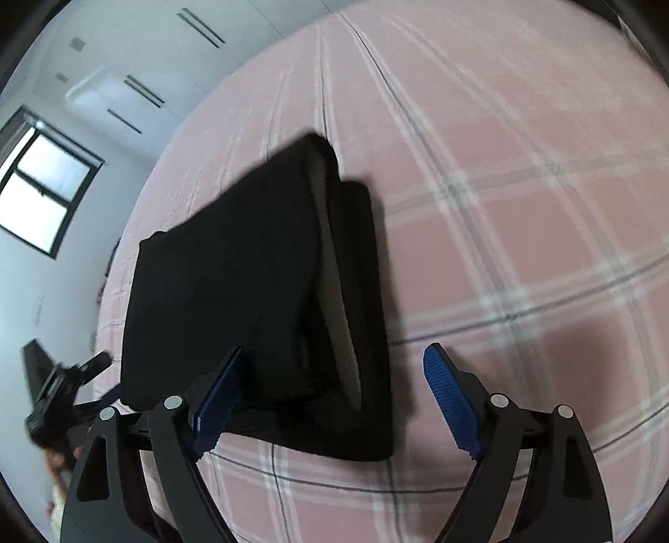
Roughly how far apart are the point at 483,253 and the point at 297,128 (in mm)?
267

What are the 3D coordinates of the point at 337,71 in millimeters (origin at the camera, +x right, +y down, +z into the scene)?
(2, -325, 308)

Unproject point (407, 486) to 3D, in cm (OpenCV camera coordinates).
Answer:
(4.0, 11.6, 10.7)

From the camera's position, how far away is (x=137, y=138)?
171.0 cm

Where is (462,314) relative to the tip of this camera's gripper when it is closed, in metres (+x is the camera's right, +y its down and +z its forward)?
(0.068, -0.017, 0.001)

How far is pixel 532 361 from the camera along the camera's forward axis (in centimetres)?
10.1

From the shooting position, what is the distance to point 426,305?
142mm

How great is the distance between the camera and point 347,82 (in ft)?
0.912

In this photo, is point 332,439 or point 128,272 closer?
point 332,439

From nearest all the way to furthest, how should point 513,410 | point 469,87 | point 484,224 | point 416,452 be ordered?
point 513,410
point 416,452
point 484,224
point 469,87

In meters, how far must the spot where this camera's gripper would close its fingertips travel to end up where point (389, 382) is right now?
0.036

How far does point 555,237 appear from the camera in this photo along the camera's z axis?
0.111 metres

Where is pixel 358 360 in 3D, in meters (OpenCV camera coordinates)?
(0.012, 0.042, 0.130)

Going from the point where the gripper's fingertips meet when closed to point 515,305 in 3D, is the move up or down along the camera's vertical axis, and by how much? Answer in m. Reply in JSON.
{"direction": "up", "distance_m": 0.023}

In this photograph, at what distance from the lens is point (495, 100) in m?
0.158

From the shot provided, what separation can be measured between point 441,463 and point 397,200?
0.562 feet

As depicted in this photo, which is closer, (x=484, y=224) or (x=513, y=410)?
(x=513, y=410)

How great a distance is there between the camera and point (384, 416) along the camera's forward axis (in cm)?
12.5

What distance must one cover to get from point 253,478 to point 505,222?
256mm

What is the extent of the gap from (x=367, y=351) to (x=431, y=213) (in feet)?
0.320

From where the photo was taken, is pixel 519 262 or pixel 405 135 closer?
pixel 519 262

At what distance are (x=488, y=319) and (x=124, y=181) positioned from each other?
297.2 centimetres

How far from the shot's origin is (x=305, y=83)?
0.341m

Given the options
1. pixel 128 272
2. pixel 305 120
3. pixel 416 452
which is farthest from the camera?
pixel 128 272

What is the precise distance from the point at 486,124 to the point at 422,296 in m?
0.155

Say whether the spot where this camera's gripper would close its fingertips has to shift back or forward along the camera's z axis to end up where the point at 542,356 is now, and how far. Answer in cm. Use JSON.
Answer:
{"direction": "back", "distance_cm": 3.1}

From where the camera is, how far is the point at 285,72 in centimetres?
43.0
